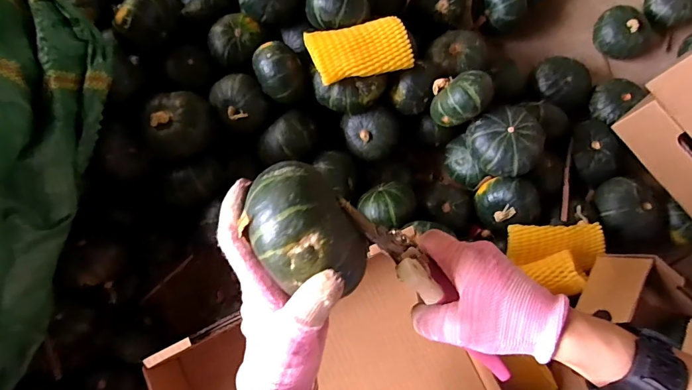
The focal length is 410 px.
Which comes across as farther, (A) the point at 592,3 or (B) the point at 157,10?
(A) the point at 592,3

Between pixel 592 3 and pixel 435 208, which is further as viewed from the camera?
pixel 592 3

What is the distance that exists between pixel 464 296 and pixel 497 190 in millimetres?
274

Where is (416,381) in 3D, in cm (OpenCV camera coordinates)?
(7.6, 20.1, 44.4)

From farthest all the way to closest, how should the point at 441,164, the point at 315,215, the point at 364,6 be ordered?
the point at 441,164
the point at 364,6
the point at 315,215

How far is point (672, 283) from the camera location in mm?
443

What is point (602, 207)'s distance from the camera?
21.92 inches

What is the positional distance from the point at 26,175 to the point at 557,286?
591 mm

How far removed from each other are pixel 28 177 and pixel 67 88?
0.099m

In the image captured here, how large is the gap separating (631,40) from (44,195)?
793 mm

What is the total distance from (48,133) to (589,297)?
60.7 centimetres

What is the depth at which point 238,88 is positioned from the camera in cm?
51.1

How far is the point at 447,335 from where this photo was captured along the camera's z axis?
11.32 inches

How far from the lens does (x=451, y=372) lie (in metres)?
0.437

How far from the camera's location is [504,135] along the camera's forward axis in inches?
19.98

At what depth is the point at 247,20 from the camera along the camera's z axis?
1.754ft

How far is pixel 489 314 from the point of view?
28.3cm

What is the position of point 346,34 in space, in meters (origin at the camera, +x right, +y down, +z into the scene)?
(0.001, -0.195, 0.497)

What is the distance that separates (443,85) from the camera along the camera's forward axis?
524 mm

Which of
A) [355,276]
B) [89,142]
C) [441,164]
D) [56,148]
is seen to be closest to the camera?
[355,276]

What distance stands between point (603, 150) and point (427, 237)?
1.226ft

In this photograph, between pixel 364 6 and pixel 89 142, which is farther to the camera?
pixel 364 6

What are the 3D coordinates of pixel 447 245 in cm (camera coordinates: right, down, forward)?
(8.1, 4.0, 32.9)
